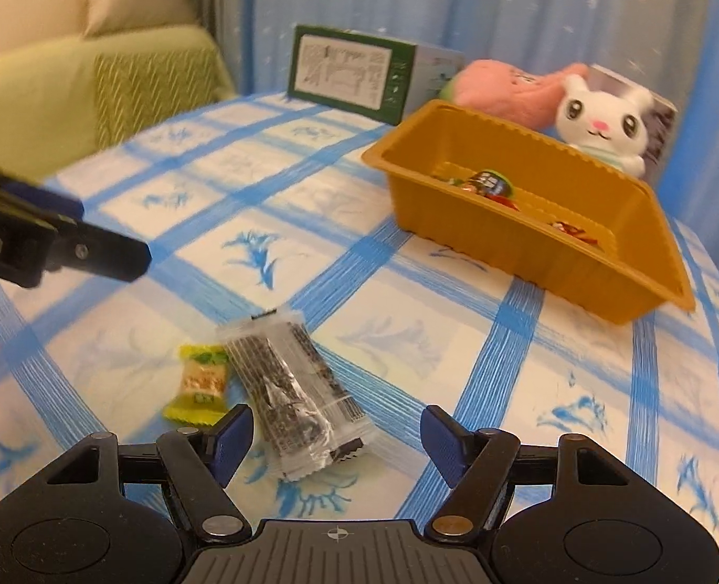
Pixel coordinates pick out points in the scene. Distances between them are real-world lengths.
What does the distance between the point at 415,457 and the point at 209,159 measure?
0.347m

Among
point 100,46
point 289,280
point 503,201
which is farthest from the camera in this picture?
point 100,46

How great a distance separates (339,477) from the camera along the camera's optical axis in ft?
0.520

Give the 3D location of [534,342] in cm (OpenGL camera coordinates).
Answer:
(11.7, -3.2, -24.3)

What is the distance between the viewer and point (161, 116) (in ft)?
3.270

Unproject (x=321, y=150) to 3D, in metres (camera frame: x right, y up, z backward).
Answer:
(-0.040, 0.157, -0.413)

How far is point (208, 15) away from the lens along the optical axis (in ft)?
3.781

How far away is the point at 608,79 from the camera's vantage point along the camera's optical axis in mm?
394

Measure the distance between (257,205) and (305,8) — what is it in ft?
3.413

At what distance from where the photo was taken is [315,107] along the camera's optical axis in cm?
54.9

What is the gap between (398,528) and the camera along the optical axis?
55 mm

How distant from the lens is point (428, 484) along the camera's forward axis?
0.162 m

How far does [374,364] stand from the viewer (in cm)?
21.1

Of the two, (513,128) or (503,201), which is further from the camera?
(513,128)

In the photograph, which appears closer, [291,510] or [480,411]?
[291,510]

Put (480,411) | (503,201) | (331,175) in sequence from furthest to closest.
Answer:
(331,175)
(503,201)
(480,411)

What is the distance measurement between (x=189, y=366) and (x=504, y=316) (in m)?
0.201

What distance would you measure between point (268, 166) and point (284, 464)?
1.005 feet

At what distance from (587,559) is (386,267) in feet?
0.792

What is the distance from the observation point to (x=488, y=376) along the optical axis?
0.216 meters

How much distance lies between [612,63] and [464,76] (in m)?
0.302

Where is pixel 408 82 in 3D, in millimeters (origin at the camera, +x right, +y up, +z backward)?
(70, 288, -482)

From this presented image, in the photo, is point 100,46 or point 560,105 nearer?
point 560,105
